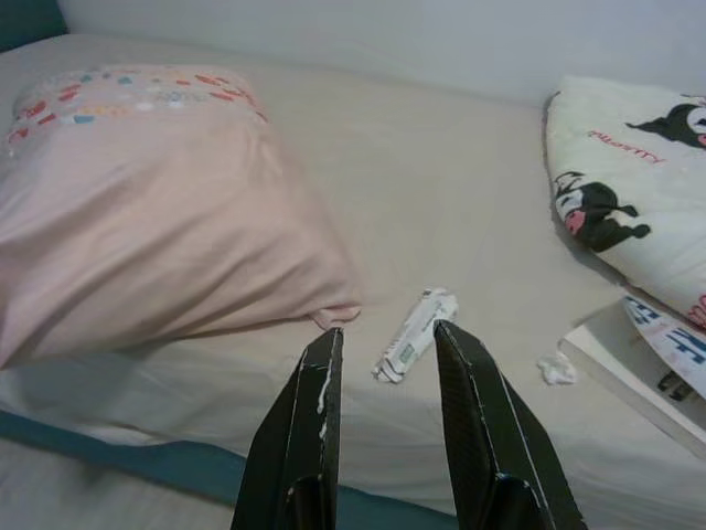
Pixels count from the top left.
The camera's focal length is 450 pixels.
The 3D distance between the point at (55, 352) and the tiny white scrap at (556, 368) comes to 47.1 cm.
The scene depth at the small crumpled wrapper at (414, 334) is 47.8 cm.
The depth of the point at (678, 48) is 88.0 cm.
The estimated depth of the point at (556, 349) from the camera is 48.0 cm.
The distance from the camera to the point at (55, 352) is 39.6 cm.
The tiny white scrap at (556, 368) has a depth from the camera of 45.5 cm.
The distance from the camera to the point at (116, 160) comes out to 46.2 cm.
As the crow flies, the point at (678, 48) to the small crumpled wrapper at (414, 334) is 85.4 cm.
